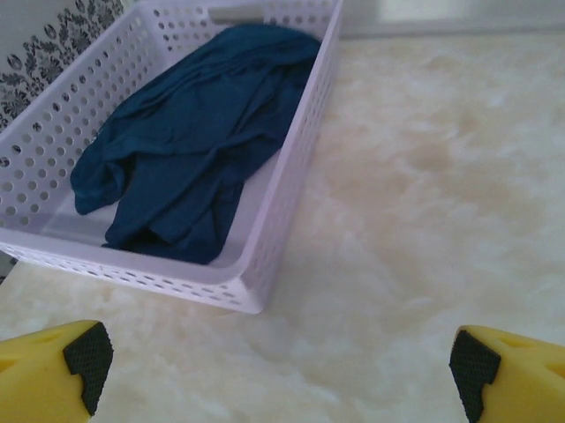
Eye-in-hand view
How far would my fingertips travel in a straight line to get to the basket at <282, 176>? Tell me briefly.
The gap is 13.7 cm.
